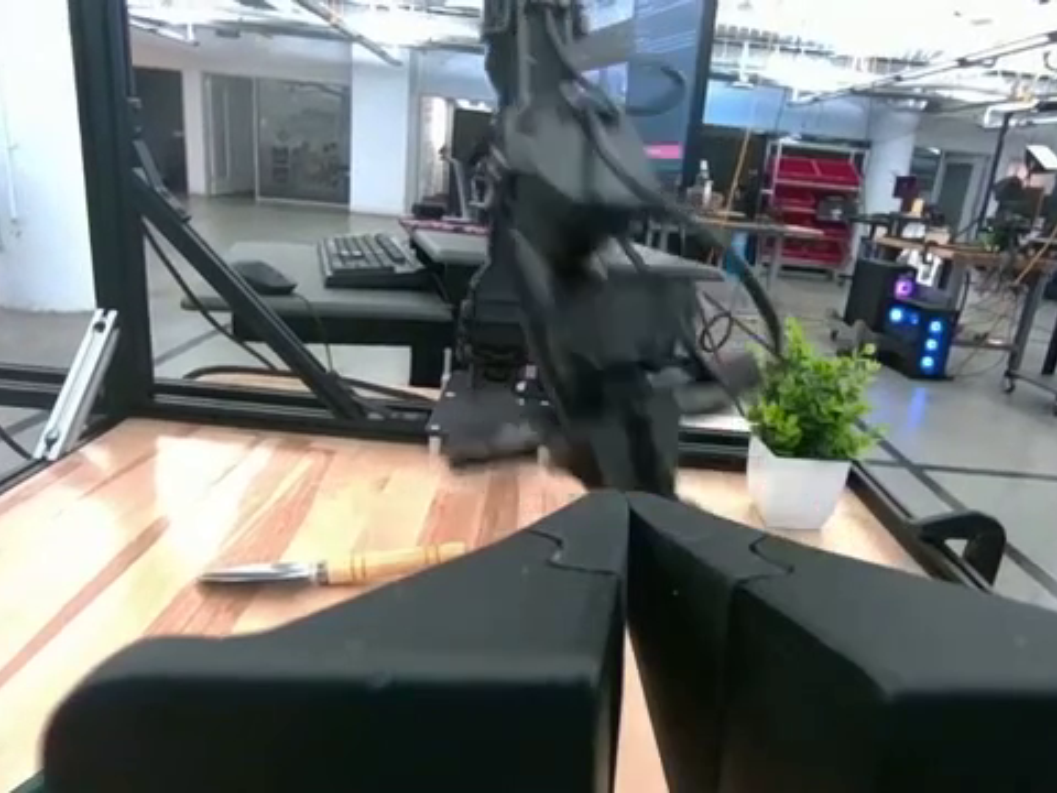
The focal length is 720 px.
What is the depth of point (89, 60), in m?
0.604
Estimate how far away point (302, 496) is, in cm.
58.6
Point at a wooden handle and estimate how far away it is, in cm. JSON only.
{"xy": [357, 569], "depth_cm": 47.3}
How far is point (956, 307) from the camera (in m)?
4.123
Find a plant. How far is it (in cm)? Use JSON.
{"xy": [811, 406], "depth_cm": 57.2}
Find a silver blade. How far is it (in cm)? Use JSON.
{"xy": [278, 571], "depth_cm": 46.2}
